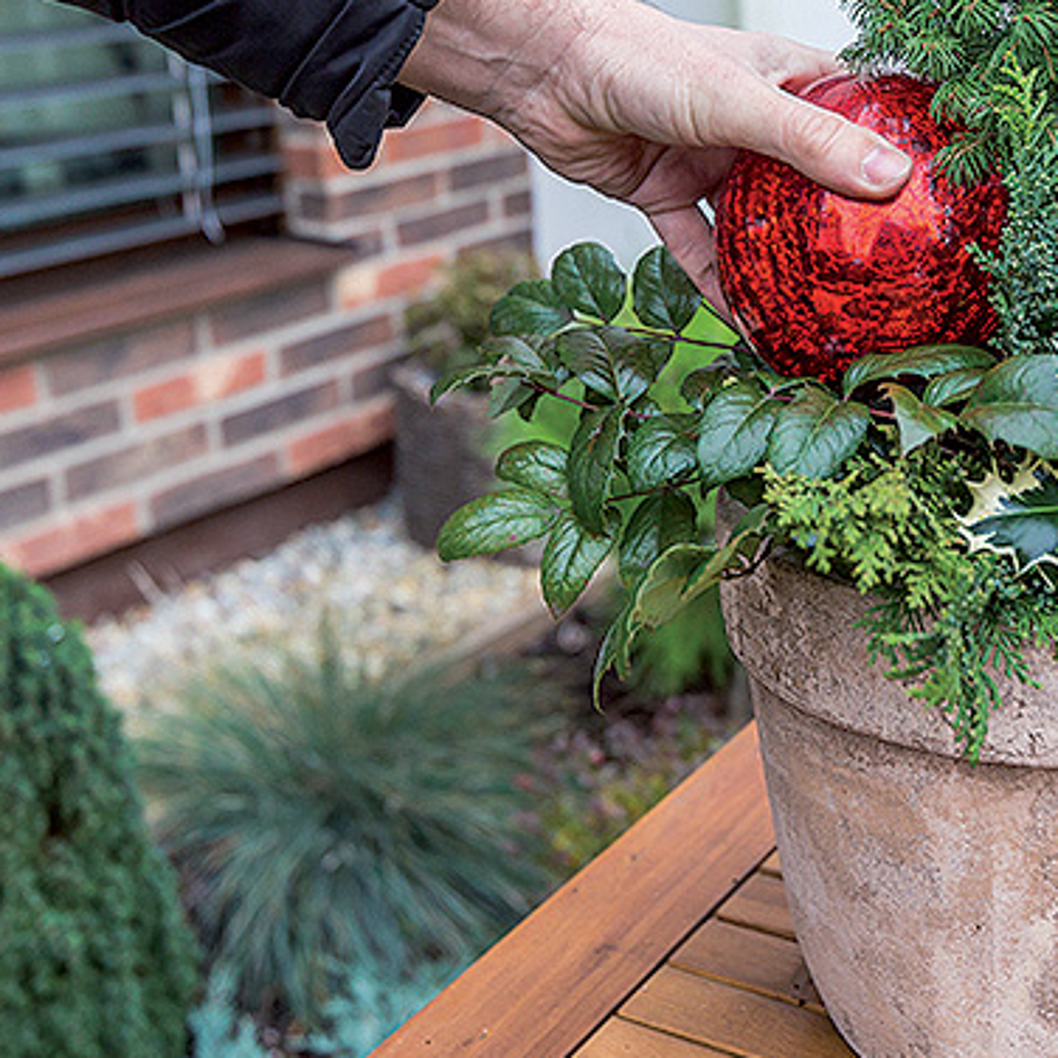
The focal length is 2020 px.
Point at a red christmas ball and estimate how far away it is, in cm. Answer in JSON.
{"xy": [856, 246], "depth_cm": 69.2}
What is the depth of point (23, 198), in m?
1.840
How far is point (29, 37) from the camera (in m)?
1.819
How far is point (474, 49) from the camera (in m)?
0.778
